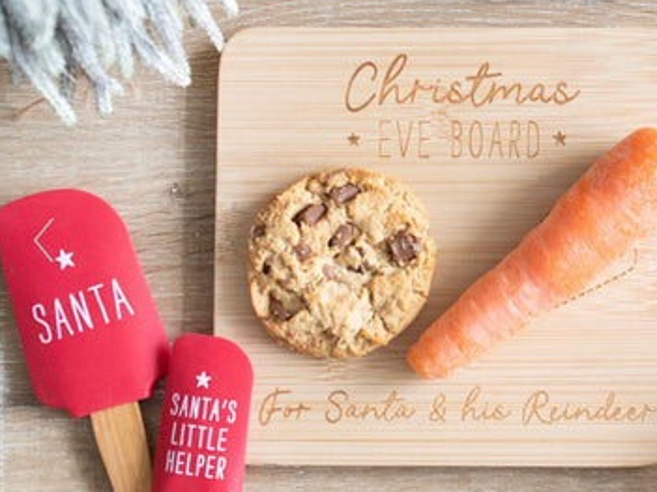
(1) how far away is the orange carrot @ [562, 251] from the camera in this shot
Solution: 0.655 metres
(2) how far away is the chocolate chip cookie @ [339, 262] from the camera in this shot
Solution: 0.661 metres
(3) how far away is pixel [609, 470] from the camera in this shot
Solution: 0.675 metres
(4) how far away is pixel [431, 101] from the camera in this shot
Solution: 0.677 metres
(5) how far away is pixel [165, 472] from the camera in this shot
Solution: 0.654 metres
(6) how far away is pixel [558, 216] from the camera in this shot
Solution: 0.660 metres
